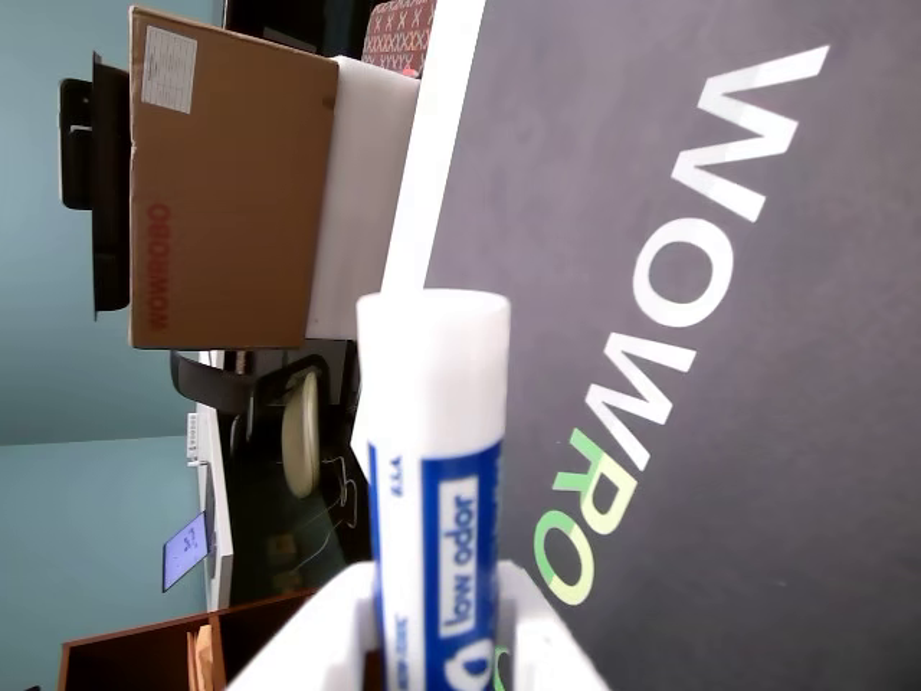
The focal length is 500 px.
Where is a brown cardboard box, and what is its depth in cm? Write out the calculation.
Location: (232, 108)
Endpoints: (233, 33), (233, 347)
Apparent size = 347 - 33 = 314 px
Actual size ≈ 41.4 cm
Distance = focal length * actual size / apparent size = 500 * 41.4 / 314 = 65.9 cm
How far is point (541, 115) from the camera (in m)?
0.25
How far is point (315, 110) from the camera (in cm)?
66.8
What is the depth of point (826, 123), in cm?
14.1
